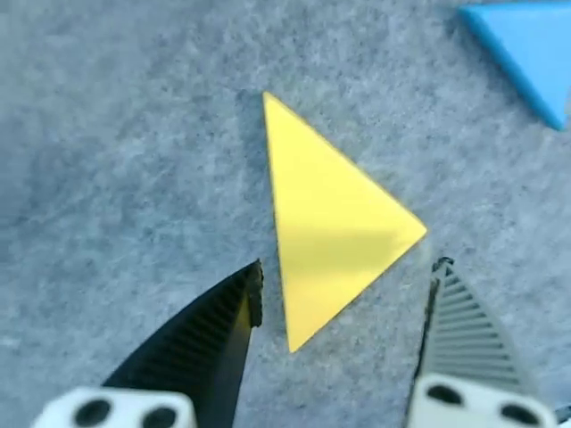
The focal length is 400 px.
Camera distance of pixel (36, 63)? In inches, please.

4.1 inches

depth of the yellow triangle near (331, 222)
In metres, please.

0.127 metres

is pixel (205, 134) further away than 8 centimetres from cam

Yes

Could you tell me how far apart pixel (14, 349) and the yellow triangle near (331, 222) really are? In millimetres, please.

124 millimetres

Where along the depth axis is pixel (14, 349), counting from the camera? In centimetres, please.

14.7 centimetres

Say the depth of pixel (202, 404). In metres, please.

0.078 metres

